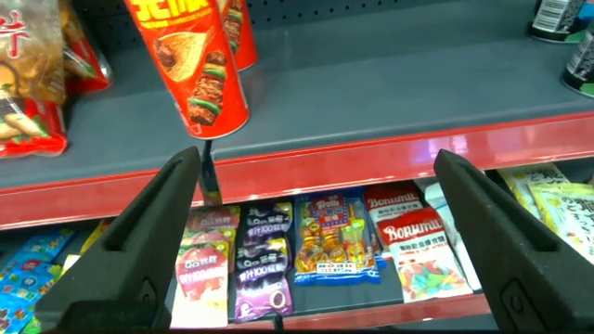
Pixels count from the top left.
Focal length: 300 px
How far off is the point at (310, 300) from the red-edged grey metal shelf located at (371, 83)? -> About 40.7 centimeters.
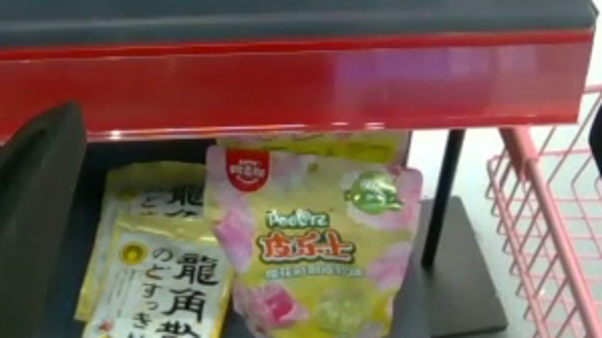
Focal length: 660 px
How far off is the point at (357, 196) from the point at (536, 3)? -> About 28.8 centimeters.
